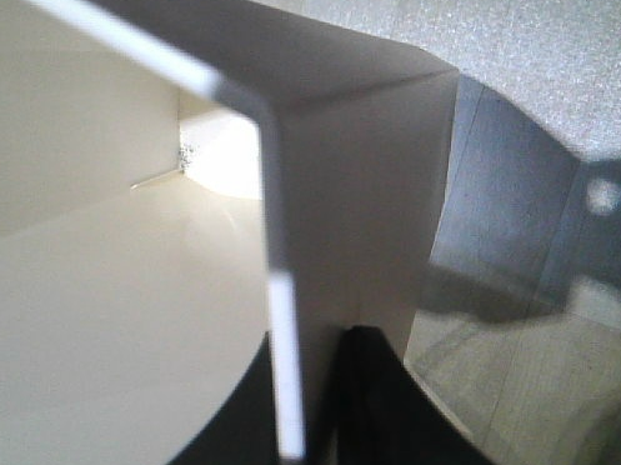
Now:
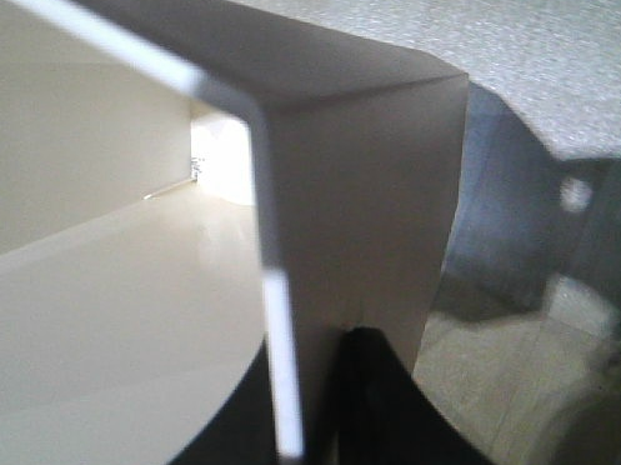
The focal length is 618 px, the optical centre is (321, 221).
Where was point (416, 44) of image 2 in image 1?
[391, 38]
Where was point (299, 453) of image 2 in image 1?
moved
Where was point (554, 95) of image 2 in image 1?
[528, 80]
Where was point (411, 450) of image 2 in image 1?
on the gripper
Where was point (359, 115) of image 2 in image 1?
moved
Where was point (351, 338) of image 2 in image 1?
on the gripper
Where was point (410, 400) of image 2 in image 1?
on the gripper
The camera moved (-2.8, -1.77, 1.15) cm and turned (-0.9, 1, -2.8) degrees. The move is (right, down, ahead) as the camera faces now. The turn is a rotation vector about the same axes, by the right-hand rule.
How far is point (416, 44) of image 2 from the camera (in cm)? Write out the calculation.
Same point in image 1: (391, 38)
Lens distortion: small
Corrected for the turn = (391, 38) rotated by (0.9, -1, 2.8) degrees = (390, 31)
Parallax in x = 390 − 416 = -26 px
Pixels from centre = 390 − 321 = 69 px
Depth = (focal length × move right − pixels from centre × move ahead) ÷ parallax = (618 × (-2.8) − 69 × 1.15) ÷ (-26) = (-1730.4 − 79.35) ÷ (-26) = -1809.75 ÷ (-26) = 69.6 cm
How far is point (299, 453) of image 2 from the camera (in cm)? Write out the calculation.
Same point in image 1: it moved, so can't triangulate
Estimated depth ≈ 9.8 cm
